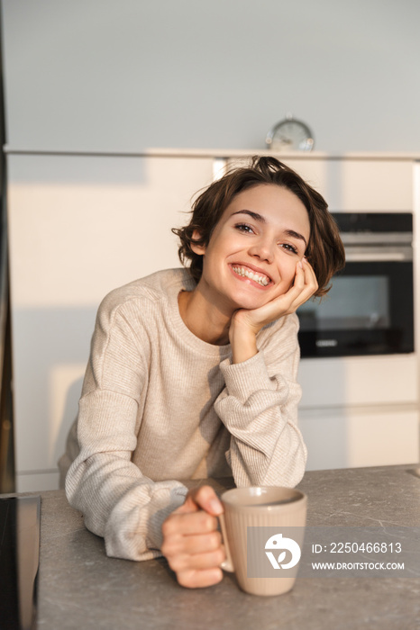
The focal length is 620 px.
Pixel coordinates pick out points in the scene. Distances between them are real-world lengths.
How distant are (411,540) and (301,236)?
2.33ft

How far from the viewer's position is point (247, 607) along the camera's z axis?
623 millimetres

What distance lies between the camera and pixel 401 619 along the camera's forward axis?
1.94 ft

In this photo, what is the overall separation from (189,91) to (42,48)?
26.2 inches

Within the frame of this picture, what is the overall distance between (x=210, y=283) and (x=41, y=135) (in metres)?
1.60

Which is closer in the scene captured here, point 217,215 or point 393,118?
point 217,215

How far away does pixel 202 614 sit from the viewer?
609 mm

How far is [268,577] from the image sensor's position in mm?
637

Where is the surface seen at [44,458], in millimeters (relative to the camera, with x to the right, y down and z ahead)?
(-639, 555, 2402)

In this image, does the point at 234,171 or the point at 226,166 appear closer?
the point at 234,171

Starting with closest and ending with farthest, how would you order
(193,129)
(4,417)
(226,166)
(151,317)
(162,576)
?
(162,576), (151,317), (226,166), (193,129), (4,417)

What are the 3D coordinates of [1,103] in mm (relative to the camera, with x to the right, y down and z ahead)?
(-1387, -1411, 4133)

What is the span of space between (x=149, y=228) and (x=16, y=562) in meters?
1.85

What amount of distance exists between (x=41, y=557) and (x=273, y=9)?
9.41ft

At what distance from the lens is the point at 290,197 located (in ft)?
4.51

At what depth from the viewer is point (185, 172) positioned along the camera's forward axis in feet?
8.29

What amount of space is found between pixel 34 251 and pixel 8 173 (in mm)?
313

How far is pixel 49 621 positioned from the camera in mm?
606

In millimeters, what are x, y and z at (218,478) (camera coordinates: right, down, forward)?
(17, 316, 1203)

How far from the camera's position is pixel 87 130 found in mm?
2650

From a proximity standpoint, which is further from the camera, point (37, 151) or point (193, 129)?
point (193, 129)

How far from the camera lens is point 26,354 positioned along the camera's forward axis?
7.87 feet

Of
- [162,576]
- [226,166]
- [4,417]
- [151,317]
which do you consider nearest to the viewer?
[162,576]
